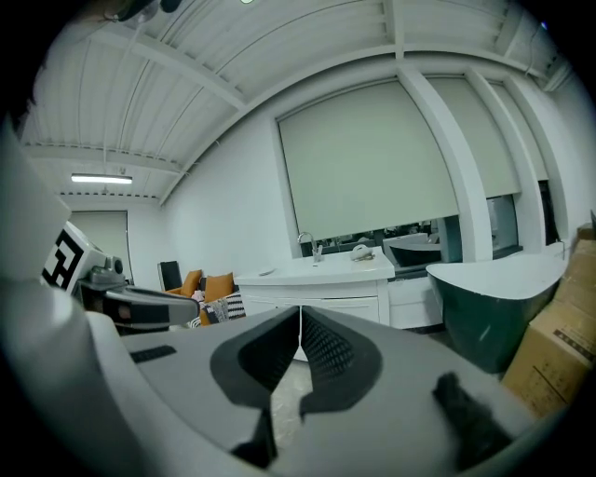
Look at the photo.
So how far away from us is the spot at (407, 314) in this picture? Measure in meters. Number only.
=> 0.91
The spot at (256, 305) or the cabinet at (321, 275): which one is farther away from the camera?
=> spot at (256, 305)
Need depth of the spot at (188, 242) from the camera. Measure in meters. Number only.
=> 2.39
